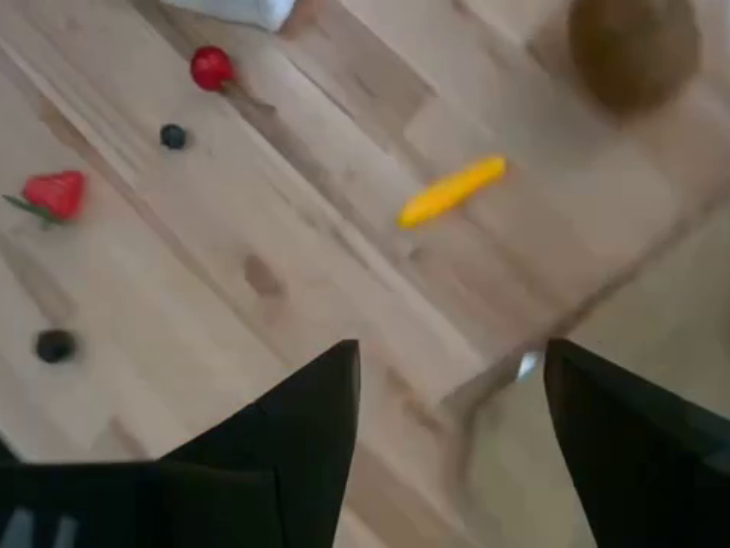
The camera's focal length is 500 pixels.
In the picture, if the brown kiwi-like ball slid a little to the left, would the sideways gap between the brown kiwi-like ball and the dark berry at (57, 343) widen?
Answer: No
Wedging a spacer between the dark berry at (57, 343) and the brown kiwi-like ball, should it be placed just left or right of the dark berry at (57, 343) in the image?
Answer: Right
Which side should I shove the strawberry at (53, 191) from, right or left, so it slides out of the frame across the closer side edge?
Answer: Right
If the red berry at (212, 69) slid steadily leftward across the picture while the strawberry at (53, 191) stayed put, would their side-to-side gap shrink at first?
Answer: Yes
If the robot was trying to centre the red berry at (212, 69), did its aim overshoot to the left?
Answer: No
